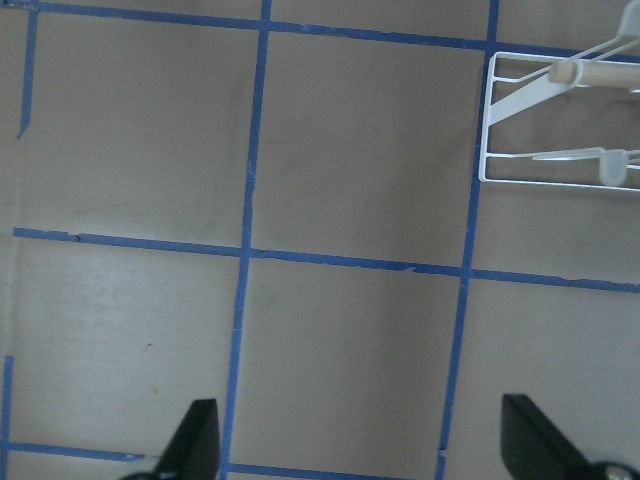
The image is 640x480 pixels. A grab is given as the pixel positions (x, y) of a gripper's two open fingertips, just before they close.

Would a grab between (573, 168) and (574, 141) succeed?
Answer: Yes

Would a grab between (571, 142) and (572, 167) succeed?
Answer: Yes

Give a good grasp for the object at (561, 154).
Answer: [[569, 136], [572, 173]]

